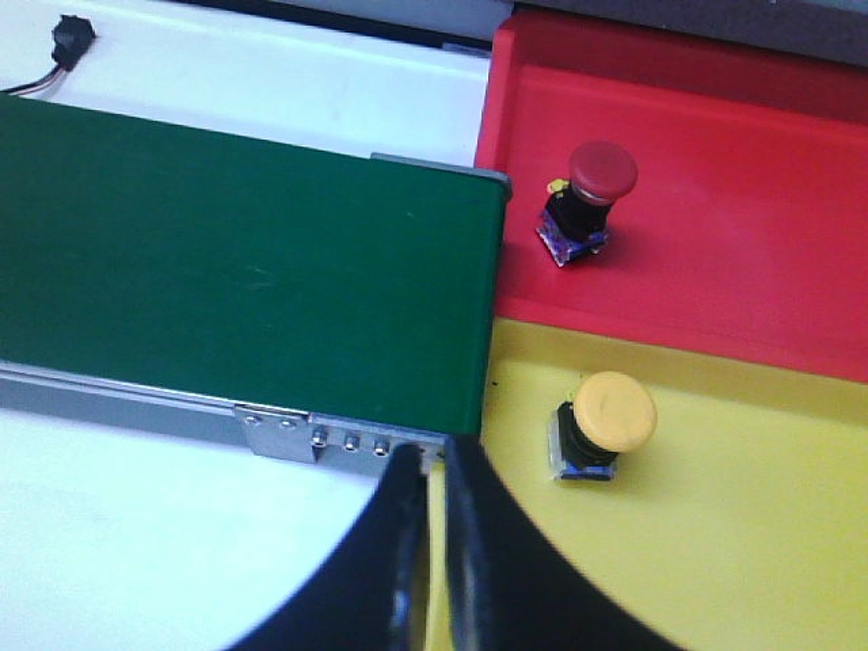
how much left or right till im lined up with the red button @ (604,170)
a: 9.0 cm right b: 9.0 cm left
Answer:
a
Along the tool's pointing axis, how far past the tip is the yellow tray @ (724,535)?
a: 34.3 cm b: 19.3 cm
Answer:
b
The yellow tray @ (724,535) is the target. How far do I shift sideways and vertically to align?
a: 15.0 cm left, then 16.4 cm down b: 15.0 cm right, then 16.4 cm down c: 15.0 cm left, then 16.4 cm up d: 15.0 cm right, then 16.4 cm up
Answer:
b
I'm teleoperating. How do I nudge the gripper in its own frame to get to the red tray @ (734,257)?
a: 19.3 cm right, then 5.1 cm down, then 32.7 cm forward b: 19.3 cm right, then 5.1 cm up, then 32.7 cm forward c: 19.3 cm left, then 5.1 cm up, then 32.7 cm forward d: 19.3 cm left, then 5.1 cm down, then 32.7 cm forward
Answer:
a
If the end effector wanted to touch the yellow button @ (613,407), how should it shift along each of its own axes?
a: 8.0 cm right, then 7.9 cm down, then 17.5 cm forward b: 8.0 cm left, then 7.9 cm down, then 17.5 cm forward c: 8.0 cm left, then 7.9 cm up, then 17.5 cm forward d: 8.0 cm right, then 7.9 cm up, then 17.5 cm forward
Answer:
a
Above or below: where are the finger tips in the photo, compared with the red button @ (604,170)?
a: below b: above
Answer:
a
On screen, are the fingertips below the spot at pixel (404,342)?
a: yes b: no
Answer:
a
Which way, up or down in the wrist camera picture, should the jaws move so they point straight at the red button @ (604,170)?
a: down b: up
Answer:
b
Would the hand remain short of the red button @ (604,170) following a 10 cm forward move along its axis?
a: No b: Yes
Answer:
b
